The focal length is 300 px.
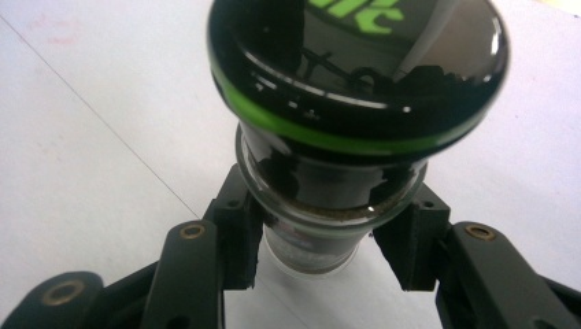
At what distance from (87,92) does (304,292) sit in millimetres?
195

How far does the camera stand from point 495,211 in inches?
5.97

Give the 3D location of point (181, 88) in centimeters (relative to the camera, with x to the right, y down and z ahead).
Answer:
(-7.3, -5.2, 20.2)

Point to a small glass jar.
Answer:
[356,76]

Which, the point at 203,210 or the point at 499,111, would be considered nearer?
the point at 203,210

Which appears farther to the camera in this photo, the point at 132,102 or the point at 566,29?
the point at 566,29

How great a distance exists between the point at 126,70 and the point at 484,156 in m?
0.24

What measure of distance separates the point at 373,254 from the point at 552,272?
0.268ft

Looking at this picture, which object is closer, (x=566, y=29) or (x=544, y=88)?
(x=544, y=88)

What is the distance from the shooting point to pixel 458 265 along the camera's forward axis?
61 millimetres

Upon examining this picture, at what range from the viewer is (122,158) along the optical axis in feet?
0.58

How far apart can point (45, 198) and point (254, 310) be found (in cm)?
13.3

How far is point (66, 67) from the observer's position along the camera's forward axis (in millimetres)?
218

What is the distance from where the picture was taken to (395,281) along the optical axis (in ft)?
0.45

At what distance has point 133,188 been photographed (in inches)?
6.49

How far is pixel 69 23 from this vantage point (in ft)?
0.80

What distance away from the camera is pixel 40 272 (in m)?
0.14

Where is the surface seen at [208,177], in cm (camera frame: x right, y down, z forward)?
(-4.5, 0.7, 16.7)
